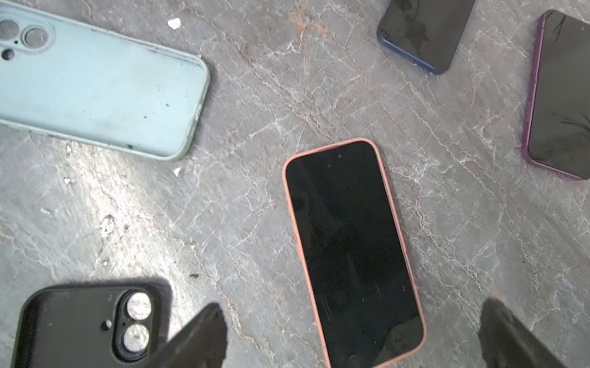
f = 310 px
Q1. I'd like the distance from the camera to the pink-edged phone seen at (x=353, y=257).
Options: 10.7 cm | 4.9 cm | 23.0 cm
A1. 23.0 cm

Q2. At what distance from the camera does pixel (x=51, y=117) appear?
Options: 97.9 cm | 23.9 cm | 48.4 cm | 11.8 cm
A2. 23.9 cm

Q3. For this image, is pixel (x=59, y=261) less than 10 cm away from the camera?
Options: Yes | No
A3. No

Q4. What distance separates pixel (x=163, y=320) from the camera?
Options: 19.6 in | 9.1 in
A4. 9.1 in

